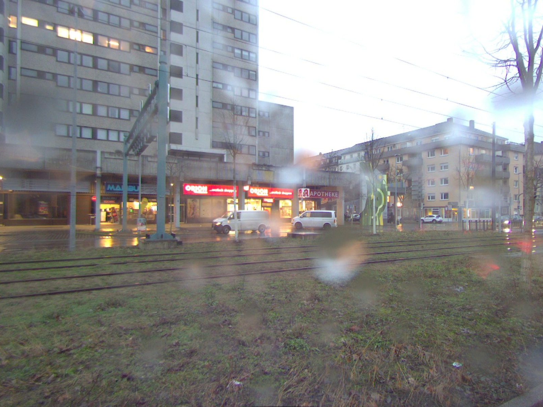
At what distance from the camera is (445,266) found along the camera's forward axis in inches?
325

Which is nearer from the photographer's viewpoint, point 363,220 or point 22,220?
point 22,220

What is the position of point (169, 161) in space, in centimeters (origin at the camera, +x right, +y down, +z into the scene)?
(-839, -328, 2783)

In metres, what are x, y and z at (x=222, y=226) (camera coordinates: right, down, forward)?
(-4.16, 1.90, 28.37)

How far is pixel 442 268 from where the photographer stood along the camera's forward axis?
794 cm

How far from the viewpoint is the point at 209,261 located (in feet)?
29.4

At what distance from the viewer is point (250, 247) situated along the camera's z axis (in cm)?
1196

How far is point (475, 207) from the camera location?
6377cm

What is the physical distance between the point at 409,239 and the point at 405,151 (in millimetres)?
60968

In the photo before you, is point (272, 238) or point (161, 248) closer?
point (161, 248)

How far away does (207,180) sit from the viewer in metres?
41.5

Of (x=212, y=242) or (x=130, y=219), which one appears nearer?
(x=212, y=242)

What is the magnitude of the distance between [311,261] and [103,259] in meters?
5.70

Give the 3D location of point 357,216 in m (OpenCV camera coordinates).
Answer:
(11.80, 1.74, 45.16)

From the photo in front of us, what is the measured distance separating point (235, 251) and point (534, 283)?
795 centimetres

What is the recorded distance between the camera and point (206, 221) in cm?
3837

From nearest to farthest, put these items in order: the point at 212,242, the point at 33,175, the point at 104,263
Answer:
the point at 104,263 → the point at 212,242 → the point at 33,175

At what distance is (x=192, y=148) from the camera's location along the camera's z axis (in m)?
39.9

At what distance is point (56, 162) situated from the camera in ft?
92.5

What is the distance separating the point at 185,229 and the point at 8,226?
14.3 metres

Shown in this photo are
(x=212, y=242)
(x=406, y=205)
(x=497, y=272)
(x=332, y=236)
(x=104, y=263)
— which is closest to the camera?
(x=497, y=272)

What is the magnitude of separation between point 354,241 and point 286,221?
2759 centimetres

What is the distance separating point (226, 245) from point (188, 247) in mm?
1428
